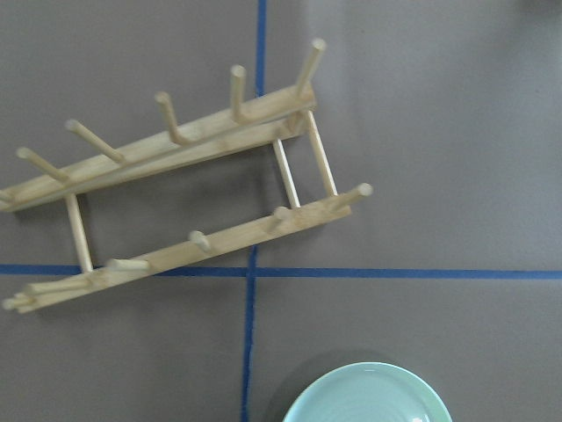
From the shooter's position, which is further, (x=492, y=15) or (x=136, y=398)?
(x=492, y=15)

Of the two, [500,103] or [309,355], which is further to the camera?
[500,103]

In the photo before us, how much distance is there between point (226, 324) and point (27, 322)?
0.189 metres

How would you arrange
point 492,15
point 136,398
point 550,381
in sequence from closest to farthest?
point 136,398 < point 550,381 < point 492,15

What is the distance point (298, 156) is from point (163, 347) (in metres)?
0.241

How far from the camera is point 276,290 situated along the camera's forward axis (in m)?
0.424

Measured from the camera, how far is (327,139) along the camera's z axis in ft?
1.494

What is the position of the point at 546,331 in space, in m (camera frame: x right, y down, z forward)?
(0.297, 0.131, 0.455)

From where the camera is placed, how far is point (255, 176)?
17.25 inches

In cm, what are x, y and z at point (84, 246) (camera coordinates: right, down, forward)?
(-19.1, 3.2, 39.7)

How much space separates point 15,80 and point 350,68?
36.2 centimetres

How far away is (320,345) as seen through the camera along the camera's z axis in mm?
422

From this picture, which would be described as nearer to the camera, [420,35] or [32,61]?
[32,61]

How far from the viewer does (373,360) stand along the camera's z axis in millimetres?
426

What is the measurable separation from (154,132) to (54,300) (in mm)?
190

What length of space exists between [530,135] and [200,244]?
414mm

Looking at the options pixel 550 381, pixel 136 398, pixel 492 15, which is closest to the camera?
pixel 136 398

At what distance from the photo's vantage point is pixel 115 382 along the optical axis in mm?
391

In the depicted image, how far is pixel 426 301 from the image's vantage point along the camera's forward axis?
0.443 meters

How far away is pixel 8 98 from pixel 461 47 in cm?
51.3

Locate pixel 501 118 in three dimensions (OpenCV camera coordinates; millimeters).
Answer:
(264, -114, 488)

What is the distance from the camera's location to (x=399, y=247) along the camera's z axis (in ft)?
1.469

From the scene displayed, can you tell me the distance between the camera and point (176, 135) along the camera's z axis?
351 millimetres
